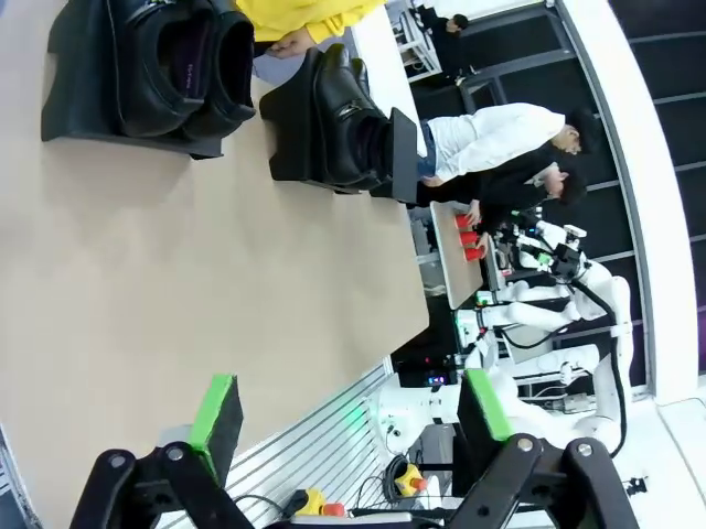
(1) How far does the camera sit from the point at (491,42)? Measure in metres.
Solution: 5.026 m.
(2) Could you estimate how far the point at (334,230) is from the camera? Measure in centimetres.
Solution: 82.8 cm.
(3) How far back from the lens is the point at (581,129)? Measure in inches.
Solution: 76.1 in.
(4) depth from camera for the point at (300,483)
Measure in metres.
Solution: 0.768 m.
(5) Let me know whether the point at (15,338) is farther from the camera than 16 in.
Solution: No.
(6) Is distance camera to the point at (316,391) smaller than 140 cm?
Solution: Yes.
